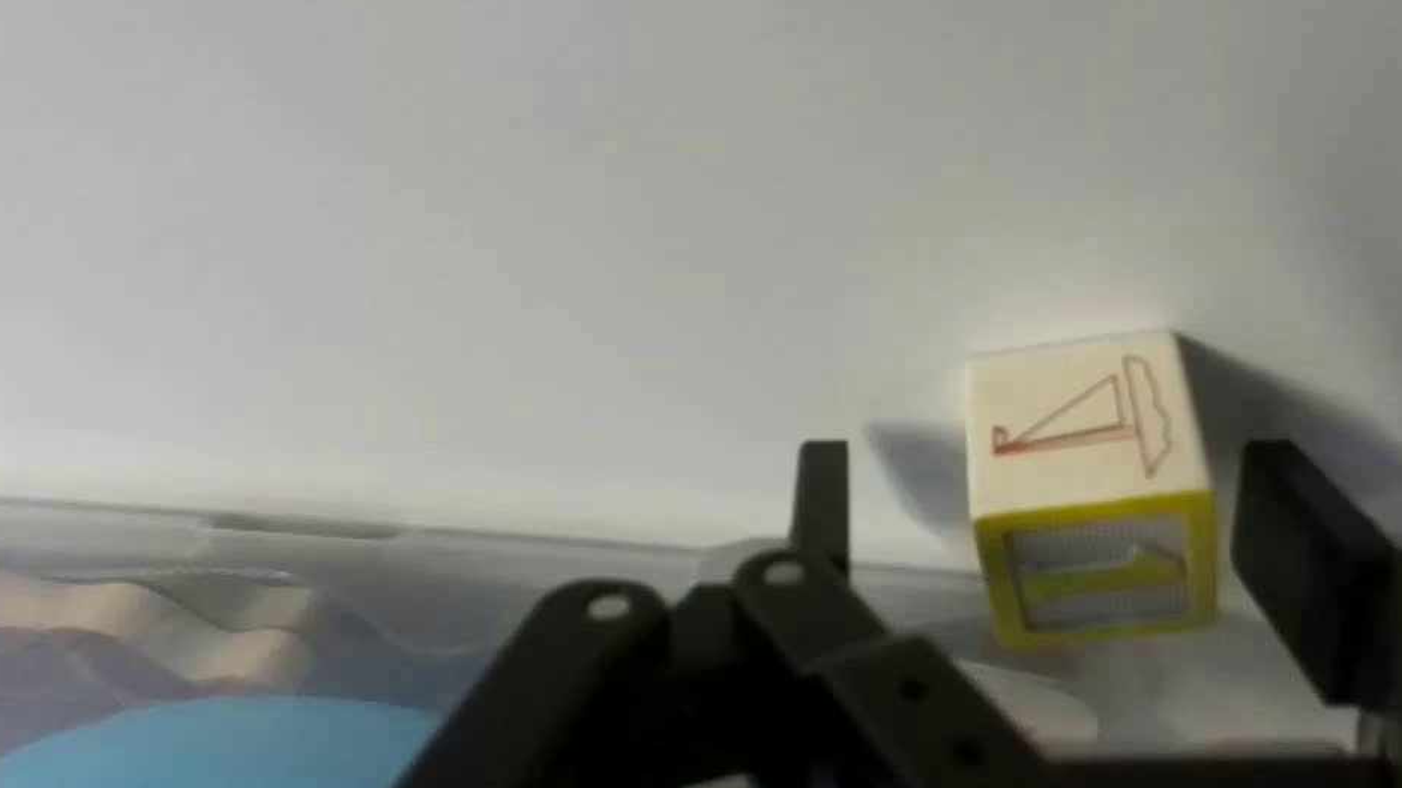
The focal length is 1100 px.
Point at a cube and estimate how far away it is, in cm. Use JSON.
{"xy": [1095, 494], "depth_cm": 14.1}
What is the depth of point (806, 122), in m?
0.137
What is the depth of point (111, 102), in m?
0.140
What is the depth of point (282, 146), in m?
0.143
